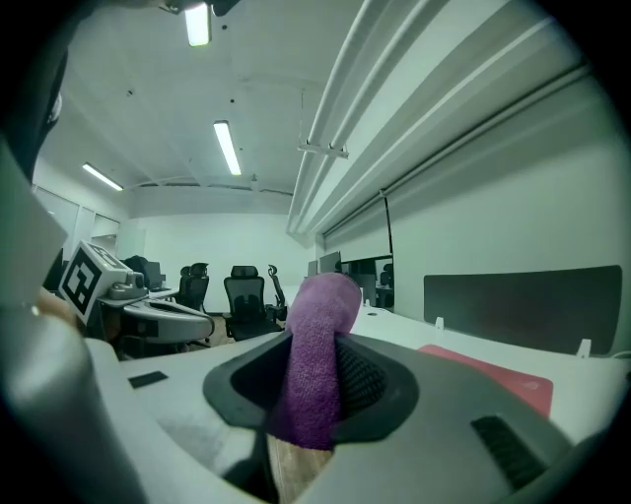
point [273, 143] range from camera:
2.21 m
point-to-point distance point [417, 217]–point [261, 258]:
3.02 m
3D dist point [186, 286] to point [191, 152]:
2.59 m
